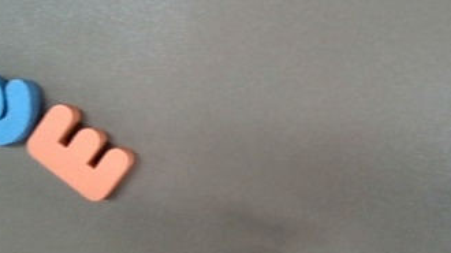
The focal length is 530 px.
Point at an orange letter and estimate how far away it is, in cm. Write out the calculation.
Pixel: (70, 156)
Endpoints: (41, 122), (120, 182)
Apparent span = √((120 - 41)² + (182 - 122)²) = 99 px
Actual span ≈ 3.3 cm
Distance = focal length · actual span / apparent span = 530 · 3.3 / 99 = 17.7 cm
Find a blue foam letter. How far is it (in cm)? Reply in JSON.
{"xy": [6, 119], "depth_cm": 17.4}
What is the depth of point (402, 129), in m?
0.178
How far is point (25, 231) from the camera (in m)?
0.183
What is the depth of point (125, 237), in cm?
18.3
